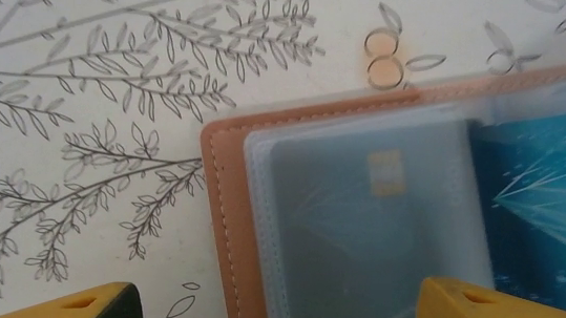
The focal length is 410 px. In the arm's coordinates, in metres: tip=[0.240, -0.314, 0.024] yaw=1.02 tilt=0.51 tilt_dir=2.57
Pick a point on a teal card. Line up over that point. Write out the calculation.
Teal card: pixel (552, 199)
Going straight down, the gripper lands at: (277, 284)
Gap right in the image ≈ 0.065 m
Gap up in the image ≈ 0.021 m
Image right, in the arm's axes = (cos(yaw), sin(yaw)) = (cos(1.02), sin(1.02)) = (0.523, 0.852)
Image up, in the arm's axes = (-sin(yaw), cos(yaw)) = (-0.852, 0.523)
Move = gap right * image right + gap up * image up = 0.065 * (0.523, 0.852) + 0.021 * (-0.852, 0.523) = (0.016, 0.066) m
Goal = tip + move = (0.240, -0.314) + (0.016, 0.066) = (0.256, -0.248) m
Distance to move = sqrt(0.016^2 + 0.066^2) = 0.068 m
Already lined up (within 0.02 m)? 0.068 >= 0.02, so no
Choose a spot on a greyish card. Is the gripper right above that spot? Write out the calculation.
Greyish card: pixel (369, 220)
Going straight down, the gripper lands at: (277, 284)
Gap right in the image ≈ 0.024 m
Gap up in the image ≈ 0.017 m
Image right, in the arm's axes = (cos(yaw), sin(yaw)) = (cos(1.02), sin(1.02)) = (0.523, 0.852)
Image up, in the arm's axes = (-sin(yaw), cos(yaw)) = (-0.852, 0.523)
Move = gap right * image right + gap up * image up = 0.024 * (0.523, 0.852) + 0.017 * (-0.852, 0.523) = (-0.002, 0.029) m
Goal = tip + move = (0.240, -0.314) + (-0.002, 0.029) = (0.238, -0.285) m
Distance to move = sqrt((-0.002)^2 + 0.029^2) = 0.029 m
Lined up (within 0.02 m)? 0.029 >= 0.02, so no
